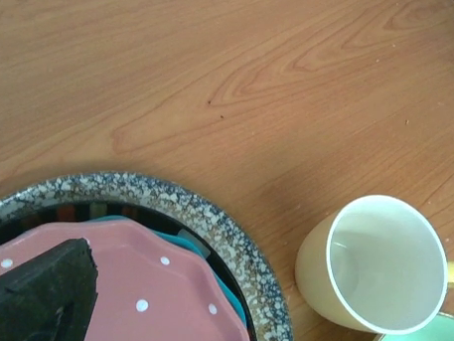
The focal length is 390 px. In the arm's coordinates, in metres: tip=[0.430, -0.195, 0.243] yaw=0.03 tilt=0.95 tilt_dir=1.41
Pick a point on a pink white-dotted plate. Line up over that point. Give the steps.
Pink white-dotted plate: at (161, 305)
Spot straight below the gripper: (203, 303)
Gap right in the image ≈ -0.025 m
Gap up in the image ≈ -0.002 m
Image right, in the arm's axes = (cos(yaw), sin(yaw)) = (cos(0.03), sin(0.03)) = (1.000, 0.030)
Image up, in the arm's axes = (-sin(yaw), cos(yaw)) = (-0.030, 1.000)
Move = gap right * image right + gap up * image up = -0.025 * (1.000, 0.030) + (-0.002) * (-0.030, 1.000) = (-0.025, -0.003) m
Goal = tip + move = (0.430, -0.195) + (-0.025, -0.003) = (0.405, -0.198) m
Length of the move = sqrt((-0.025)^2 + (-0.003)^2) = 0.025 m
Lined up before the move (within 0.02 m)? 0.025 >= 0.02, so no
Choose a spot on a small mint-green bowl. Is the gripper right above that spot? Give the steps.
Small mint-green bowl: at (444, 338)
Spot straight below the gripper: (203, 303)
Gap right in the image ≈ 0.175 m
Gap up in the image ≈ -0.020 m
Image right, in the arm's axes = (cos(yaw), sin(yaw)) = (cos(0.03), sin(0.03)) = (1.000, 0.030)
Image up, in the arm's axes = (-sin(yaw), cos(yaw)) = (-0.030, 1.000)
Move = gap right * image right + gap up * image up = 0.175 * (1.000, 0.030) + (-0.020) * (-0.030, 1.000) = (0.176, -0.015) m
Goal = tip + move = (0.430, -0.195) + (0.176, -0.015) = (0.606, -0.210) m
Length of the move = sqrt(0.176^2 + (-0.015)^2) = 0.177 m
Lined up (within 0.02 m)? 0.177 >= 0.02, so no
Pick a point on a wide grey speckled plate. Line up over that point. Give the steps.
Wide grey speckled plate: at (126, 188)
Spot straight below the gripper: (203, 303)
Gap right in the image ≈ -0.062 m
Gap up in the image ≈ 0.080 m
Image right, in the arm's axes = (cos(yaw), sin(yaw)) = (cos(0.03), sin(0.03)) = (1.000, 0.030)
Image up, in the arm's axes = (-sin(yaw), cos(yaw)) = (-0.030, 1.000)
Move = gap right * image right + gap up * image up = -0.062 * (1.000, 0.030) + 0.080 * (-0.030, 1.000) = (-0.064, 0.078) m
Goal = tip + move = (0.430, -0.195) + (-0.064, 0.078) = (0.366, -0.117) m
Length of the move = sqrt((-0.064)^2 + 0.078^2) = 0.101 m
Lined up before the move (within 0.02 m)? 0.101 >= 0.02, so no
